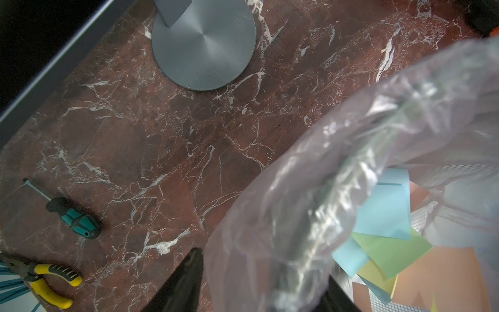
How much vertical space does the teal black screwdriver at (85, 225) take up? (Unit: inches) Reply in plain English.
I'd say 1.2 inches.
